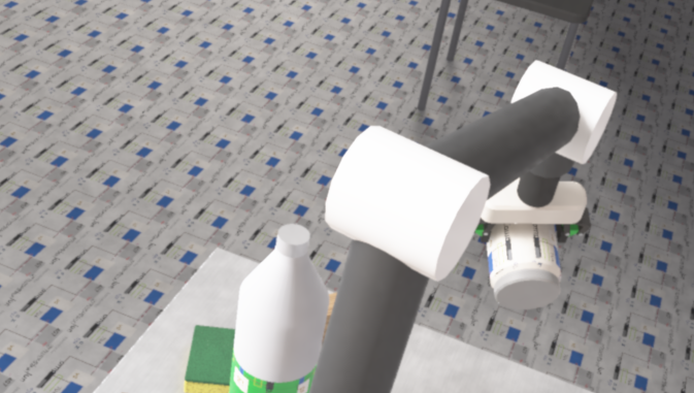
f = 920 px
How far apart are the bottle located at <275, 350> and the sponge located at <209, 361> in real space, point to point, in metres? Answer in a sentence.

They're about 0.23 m apart.

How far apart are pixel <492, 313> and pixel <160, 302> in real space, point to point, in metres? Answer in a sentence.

They're about 0.79 m apart.

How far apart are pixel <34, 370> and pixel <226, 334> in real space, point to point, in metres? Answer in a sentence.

They're about 0.93 m apart.

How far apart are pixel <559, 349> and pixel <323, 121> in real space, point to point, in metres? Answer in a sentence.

They're about 1.05 m apart.

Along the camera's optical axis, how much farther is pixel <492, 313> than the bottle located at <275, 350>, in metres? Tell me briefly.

1.35 m more distance.

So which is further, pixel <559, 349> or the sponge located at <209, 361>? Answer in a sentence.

My answer is pixel <559, 349>.

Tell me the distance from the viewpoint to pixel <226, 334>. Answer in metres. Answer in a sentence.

It's about 1.13 m away.

